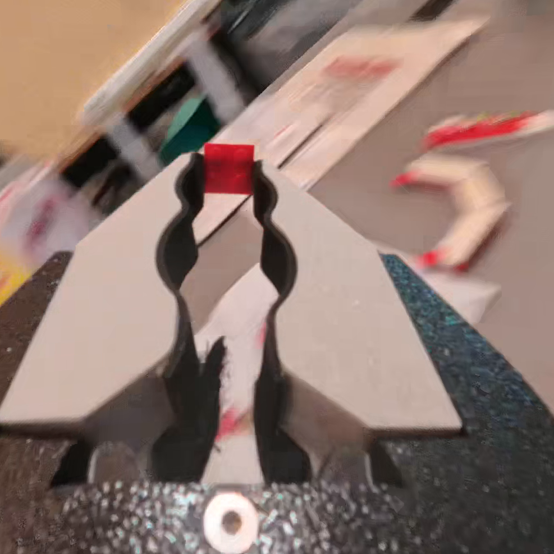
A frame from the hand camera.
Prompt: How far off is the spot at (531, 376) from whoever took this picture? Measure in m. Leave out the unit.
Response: 0.239

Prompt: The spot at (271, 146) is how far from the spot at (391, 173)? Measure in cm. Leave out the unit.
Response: 16.7

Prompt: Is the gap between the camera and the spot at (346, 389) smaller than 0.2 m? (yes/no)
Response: yes

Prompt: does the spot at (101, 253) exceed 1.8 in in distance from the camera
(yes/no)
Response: yes

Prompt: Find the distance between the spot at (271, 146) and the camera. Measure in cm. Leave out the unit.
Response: 49.2

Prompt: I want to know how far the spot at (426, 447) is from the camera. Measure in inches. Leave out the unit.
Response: 2.7

